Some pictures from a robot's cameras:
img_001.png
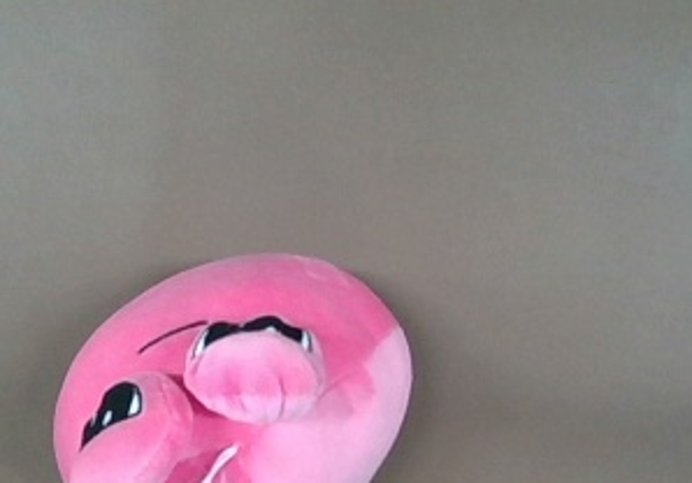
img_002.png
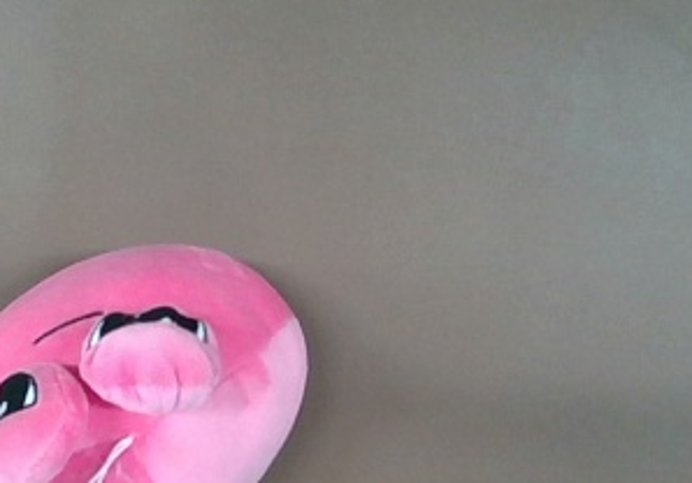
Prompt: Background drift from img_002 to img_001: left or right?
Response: right

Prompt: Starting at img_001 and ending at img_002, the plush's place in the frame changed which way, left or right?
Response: left

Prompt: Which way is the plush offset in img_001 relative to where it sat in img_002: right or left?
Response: right

